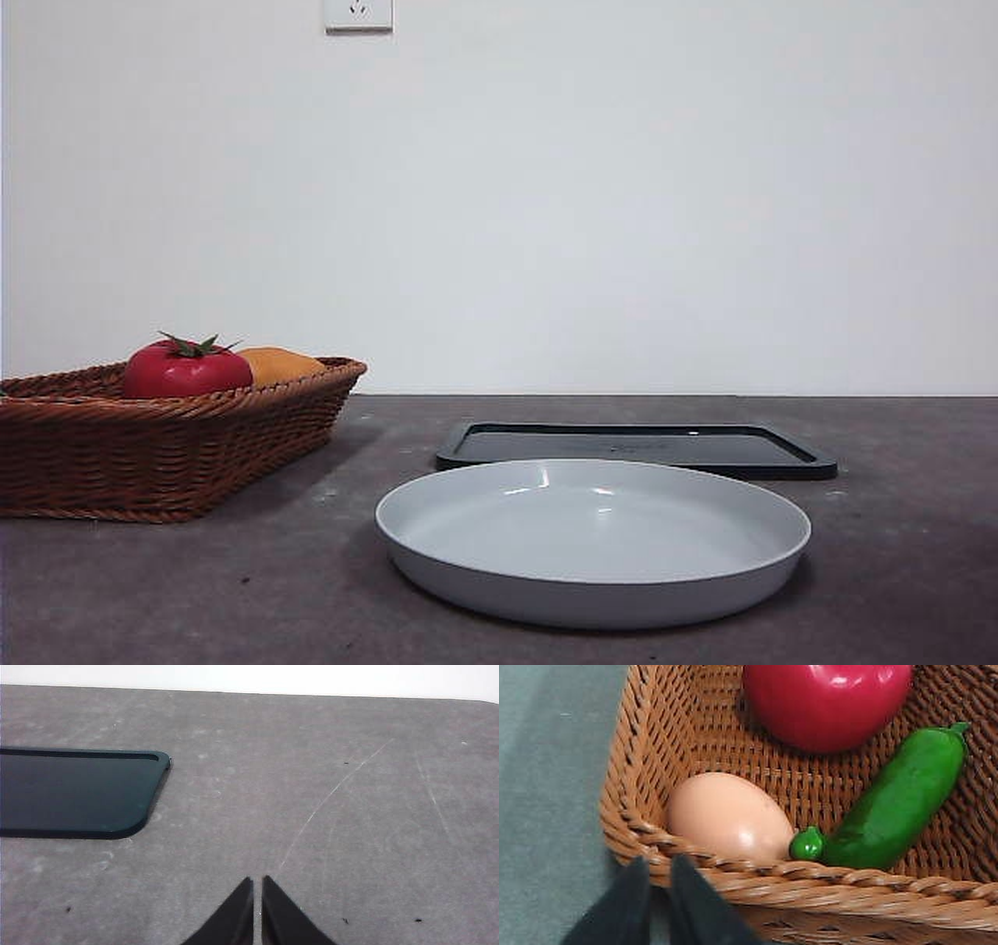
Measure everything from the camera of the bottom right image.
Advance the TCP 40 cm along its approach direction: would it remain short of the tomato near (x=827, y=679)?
no

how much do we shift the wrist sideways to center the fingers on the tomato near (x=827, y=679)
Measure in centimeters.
right by 7.8 cm

